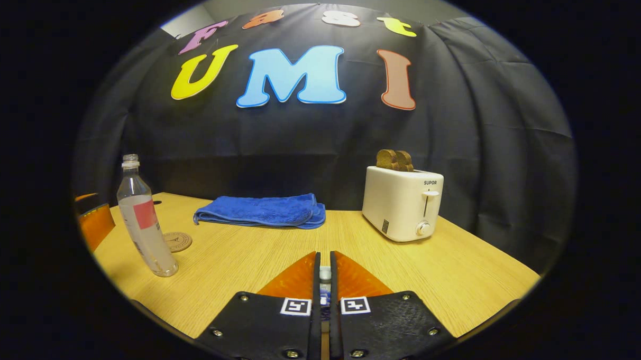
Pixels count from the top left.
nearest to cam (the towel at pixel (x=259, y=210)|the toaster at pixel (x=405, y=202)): The toaster.
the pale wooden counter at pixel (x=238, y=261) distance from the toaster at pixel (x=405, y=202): 13 inches.
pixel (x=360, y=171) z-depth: 20 inches.
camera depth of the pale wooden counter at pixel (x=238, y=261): 9 inches.
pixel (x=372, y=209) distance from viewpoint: 16 inches.
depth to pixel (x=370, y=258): 10 inches.
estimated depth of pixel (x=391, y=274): 8 inches.
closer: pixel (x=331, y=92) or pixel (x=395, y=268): Pixel (x=395, y=268).
